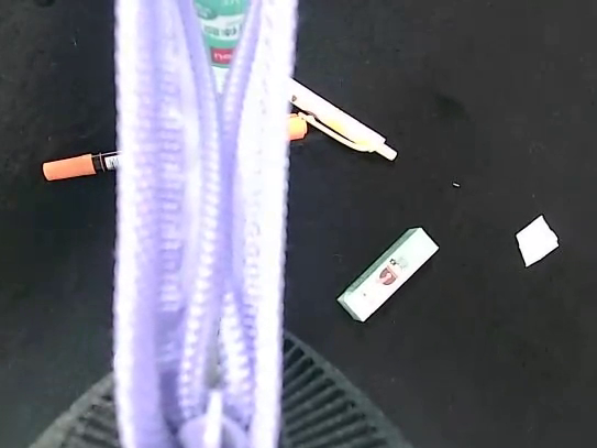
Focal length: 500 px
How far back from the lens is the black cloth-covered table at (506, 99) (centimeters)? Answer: 29.6 cm
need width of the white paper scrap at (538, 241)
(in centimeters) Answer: 2.4 cm
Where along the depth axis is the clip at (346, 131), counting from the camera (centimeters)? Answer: 27.9 cm
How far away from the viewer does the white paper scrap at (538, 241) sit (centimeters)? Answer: 29.7 cm
